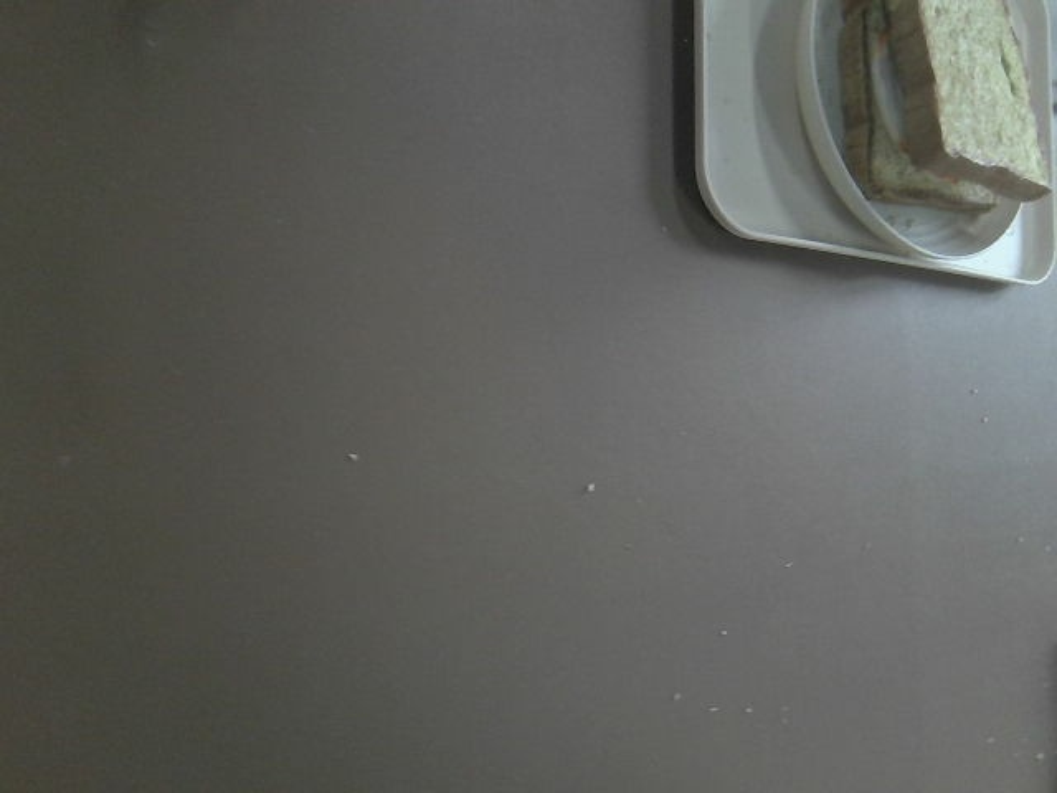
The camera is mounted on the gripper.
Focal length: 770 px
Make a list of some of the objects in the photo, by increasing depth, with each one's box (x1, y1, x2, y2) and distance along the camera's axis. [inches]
bread slice: [887, 0, 1050, 200]; 15.7 in
white plastic tray: [695, 0, 1055, 284]; 16.3 in
bread slice: [839, 0, 996, 211]; 16.4 in
white plate: [798, 0, 1021, 259]; 17.7 in

